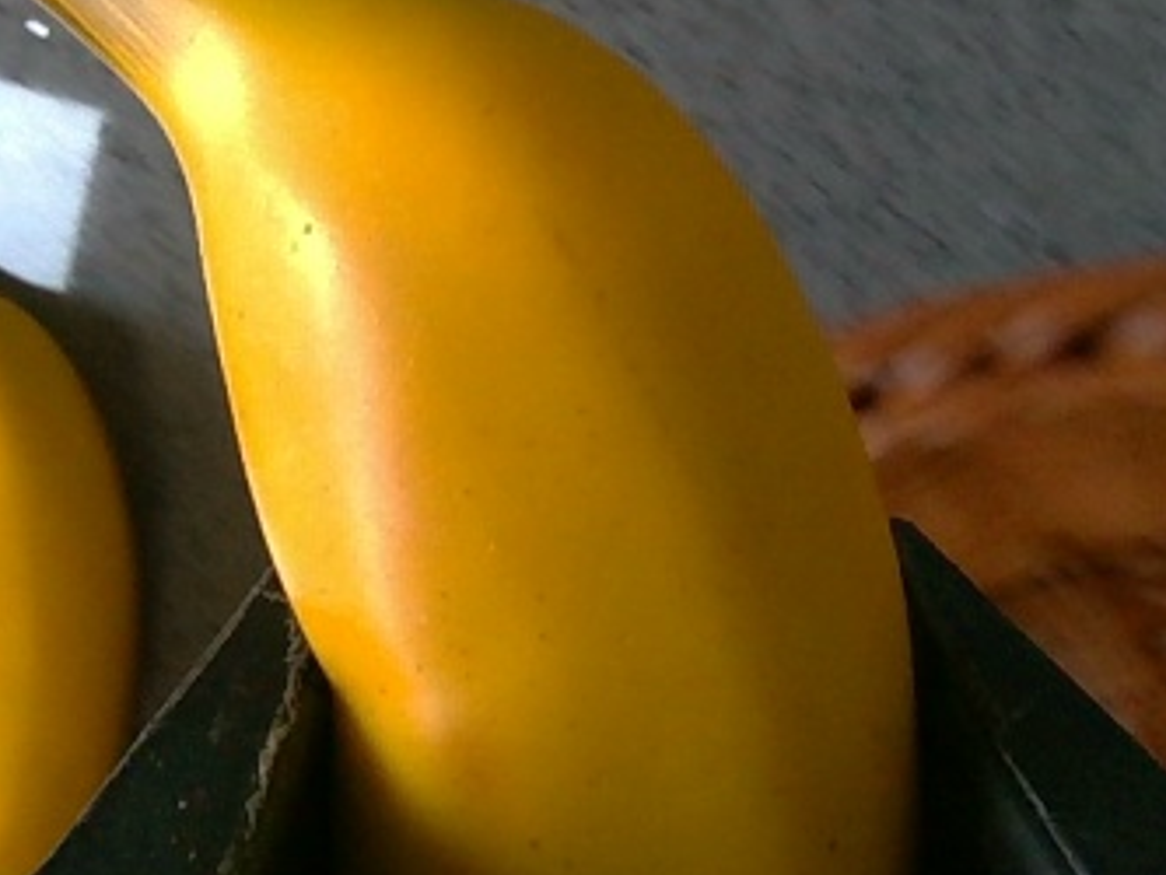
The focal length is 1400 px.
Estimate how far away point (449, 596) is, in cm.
7.4
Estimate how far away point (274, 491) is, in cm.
8.2
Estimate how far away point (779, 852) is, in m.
0.071
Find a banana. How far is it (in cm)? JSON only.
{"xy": [561, 484], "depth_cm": 7.4}
